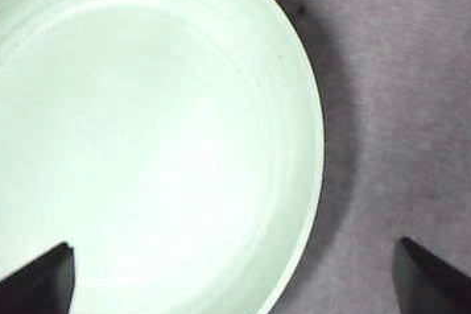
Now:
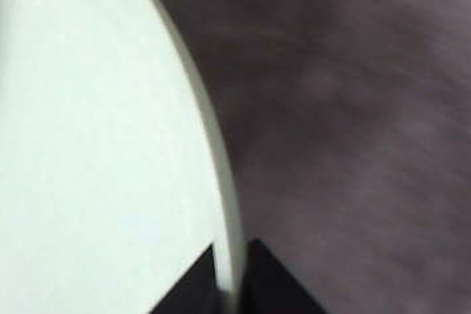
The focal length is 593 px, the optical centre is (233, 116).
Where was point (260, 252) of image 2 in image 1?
on the gripper
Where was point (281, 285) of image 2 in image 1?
on the gripper
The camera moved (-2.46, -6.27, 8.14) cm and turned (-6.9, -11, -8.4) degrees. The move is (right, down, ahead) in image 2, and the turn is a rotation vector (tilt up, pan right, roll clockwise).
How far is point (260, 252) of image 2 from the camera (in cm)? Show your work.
Same point in image 1: it moves with the camera, so can't triangulate
Estimated depth ≈ 11.4 cm
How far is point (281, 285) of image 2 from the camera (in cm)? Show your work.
Same point in image 1: it moves with the camera, so can't triangulate
Estimated depth ≈ 9.9 cm
